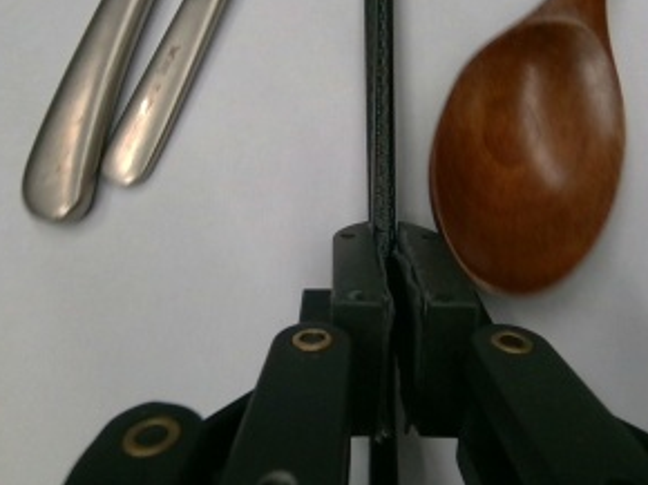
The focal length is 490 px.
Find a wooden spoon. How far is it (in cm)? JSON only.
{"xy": [530, 144], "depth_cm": 9.8}
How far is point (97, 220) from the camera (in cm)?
12.0
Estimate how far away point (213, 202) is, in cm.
11.8
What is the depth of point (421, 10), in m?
0.126
